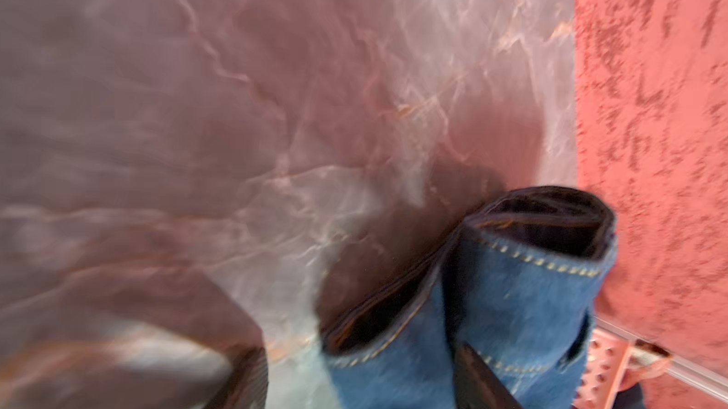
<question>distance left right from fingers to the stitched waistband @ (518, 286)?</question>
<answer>About 5 cm to the right.</answer>
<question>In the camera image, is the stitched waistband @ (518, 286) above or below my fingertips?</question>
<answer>In the camera image, the stitched waistband @ (518, 286) is above the fingertips.</answer>
